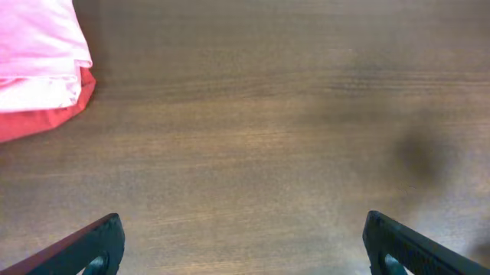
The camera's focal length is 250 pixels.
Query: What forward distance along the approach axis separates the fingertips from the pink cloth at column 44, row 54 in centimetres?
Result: approx. 25.8 centimeters
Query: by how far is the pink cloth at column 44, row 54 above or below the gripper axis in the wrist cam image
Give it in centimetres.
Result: up by 3.0 centimeters
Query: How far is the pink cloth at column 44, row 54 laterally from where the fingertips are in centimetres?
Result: left by 25.7 centimeters
